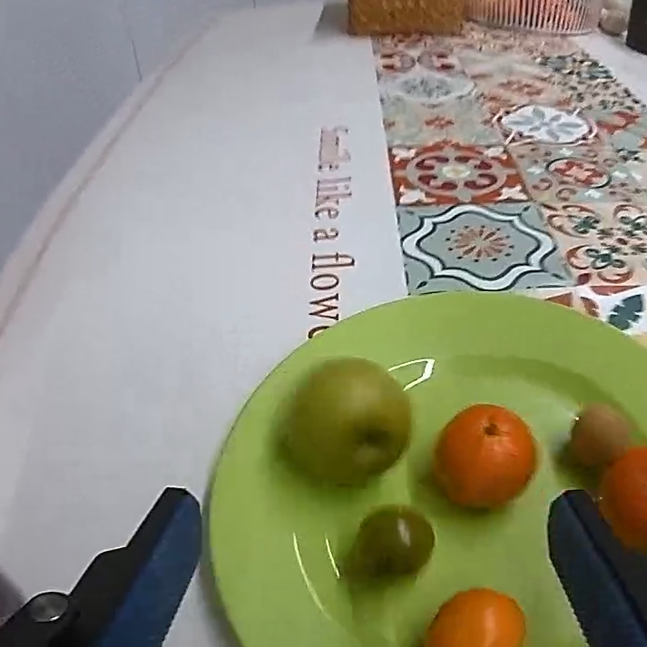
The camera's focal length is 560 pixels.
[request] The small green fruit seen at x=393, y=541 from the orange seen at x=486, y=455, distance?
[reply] 4.7 centimetres
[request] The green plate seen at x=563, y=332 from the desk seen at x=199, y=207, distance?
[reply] 27.5 centimetres
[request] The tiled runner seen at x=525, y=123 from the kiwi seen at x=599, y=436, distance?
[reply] 36.0 centimetres
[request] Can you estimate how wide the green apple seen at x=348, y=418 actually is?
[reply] 4.7 centimetres
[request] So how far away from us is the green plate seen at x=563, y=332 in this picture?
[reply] 26.6 centimetres
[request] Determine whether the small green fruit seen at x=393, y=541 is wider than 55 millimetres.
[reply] No
